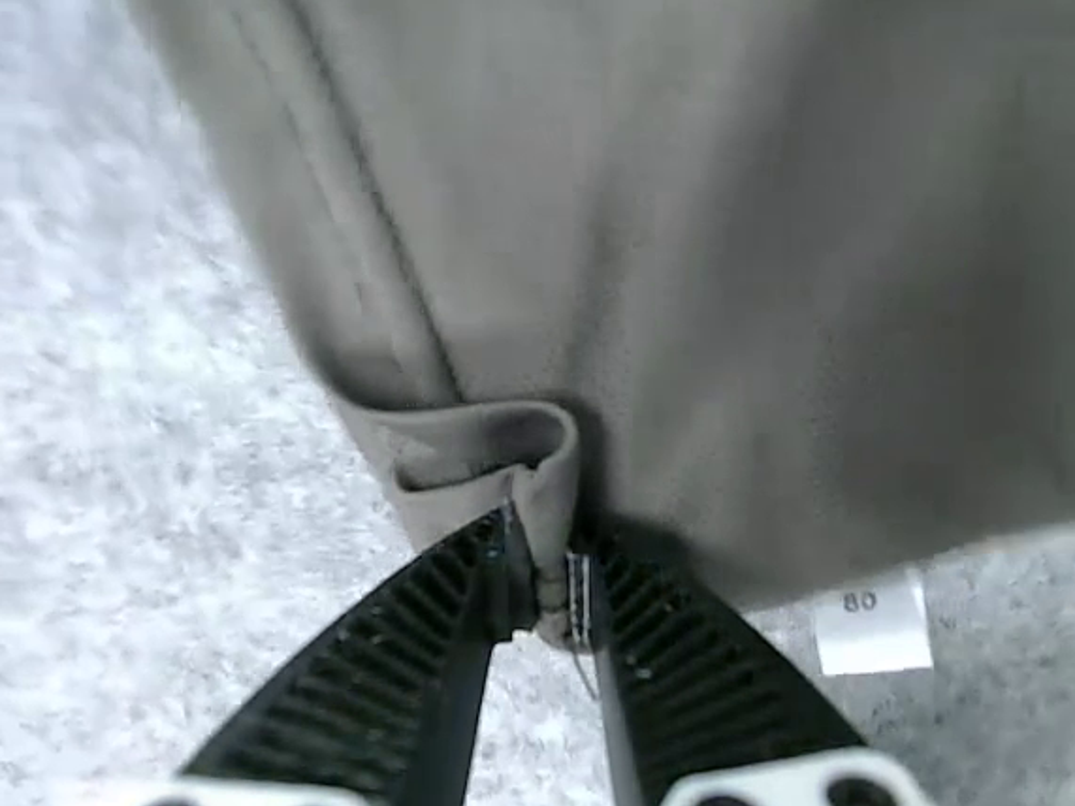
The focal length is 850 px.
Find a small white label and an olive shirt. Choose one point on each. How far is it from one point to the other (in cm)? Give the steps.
Small white label: at (870, 622), depth ≈ 16.2 cm
Olive shirt: at (754, 234), depth ≈ 12.0 cm
Gap in the image plane ≈ 7.2 cm
Depth gap = 16.2 − 12.0 = 4.2 cm
Total distance = √(gap in the image plane² + depth gap²) = √(7.2² + 4.2²) = 8.3 cm
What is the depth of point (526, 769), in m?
0.18
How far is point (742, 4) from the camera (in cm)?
10.8
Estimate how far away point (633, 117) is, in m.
0.11
